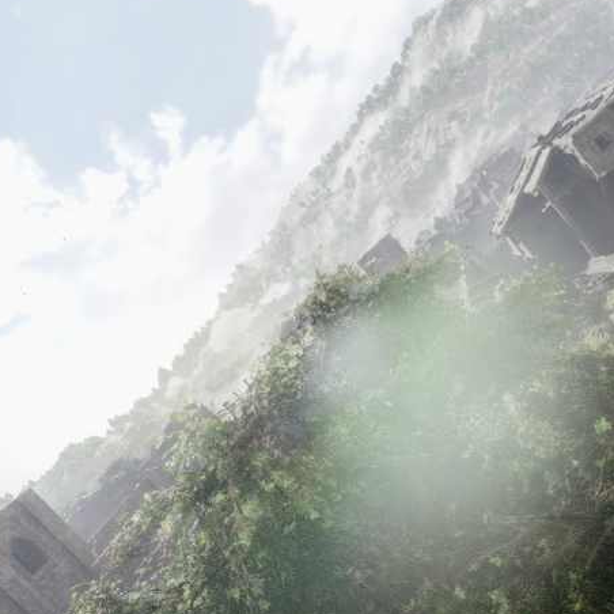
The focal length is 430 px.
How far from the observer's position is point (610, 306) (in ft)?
77.9

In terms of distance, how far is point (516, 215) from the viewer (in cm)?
3574

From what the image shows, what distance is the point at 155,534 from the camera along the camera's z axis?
32744mm

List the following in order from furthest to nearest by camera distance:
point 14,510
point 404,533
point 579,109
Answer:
1. point 579,109
2. point 14,510
3. point 404,533

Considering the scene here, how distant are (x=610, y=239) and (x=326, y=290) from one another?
34.8 meters

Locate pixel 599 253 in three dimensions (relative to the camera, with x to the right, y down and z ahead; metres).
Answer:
(21.88, -3.76, 34.01)

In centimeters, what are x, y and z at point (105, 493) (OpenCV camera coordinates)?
(-2890, 2691, 5870)

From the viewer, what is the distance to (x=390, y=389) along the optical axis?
4.98 meters

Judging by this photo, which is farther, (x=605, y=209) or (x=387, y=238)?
(x=387, y=238)

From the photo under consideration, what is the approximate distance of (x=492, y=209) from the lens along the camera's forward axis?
7879 cm

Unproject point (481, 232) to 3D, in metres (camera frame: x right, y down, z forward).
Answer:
(28.47, -11.59, 74.04)

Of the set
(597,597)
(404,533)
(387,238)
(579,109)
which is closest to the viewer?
(597,597)

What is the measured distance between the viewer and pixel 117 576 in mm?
30522

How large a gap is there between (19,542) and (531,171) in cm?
4700

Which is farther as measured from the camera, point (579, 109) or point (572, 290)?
point (579, 109)

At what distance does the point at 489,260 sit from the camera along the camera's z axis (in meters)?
46.9

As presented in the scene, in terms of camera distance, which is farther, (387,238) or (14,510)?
(387,238)

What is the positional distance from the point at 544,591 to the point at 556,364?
16.9ft

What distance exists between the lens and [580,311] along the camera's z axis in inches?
1023

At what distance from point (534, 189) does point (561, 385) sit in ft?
93.8

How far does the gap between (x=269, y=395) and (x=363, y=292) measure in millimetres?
2624

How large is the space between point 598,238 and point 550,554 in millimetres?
39214

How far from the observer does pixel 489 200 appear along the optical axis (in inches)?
3126
